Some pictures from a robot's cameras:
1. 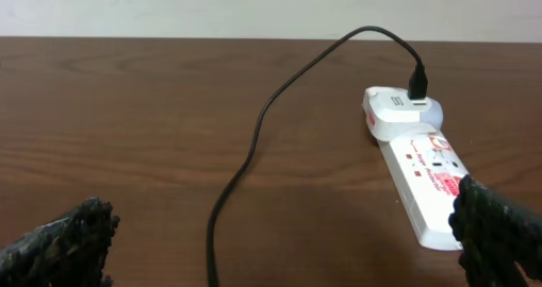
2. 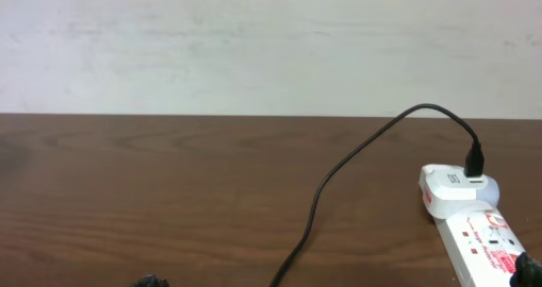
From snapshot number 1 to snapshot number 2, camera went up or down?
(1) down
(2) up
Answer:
2
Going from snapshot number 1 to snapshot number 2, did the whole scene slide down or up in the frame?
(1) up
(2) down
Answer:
2
